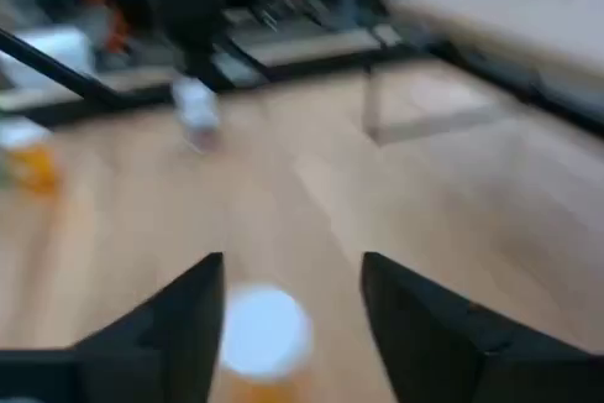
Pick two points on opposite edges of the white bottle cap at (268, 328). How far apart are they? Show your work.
Physical size ≈ 4.4 cm
Opposite edges: (261, 380), (274, 287)
Size in the image = √((274 − 261)² + (380 − 287)²) = 94 px
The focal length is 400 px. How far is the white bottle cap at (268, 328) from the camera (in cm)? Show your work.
Distance from the camera = focal length × physical size ÷ size in the image = 400 × 4.4 ÷ 94 = 18.7 cm
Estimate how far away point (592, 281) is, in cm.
26.4
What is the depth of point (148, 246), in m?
0.34
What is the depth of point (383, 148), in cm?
42.4
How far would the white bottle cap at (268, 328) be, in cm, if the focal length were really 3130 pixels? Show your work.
Distance from the camera = focal length × physical size ÷ size in the image = 3130 × 4.4 ÷ 94 = 146.5 cm
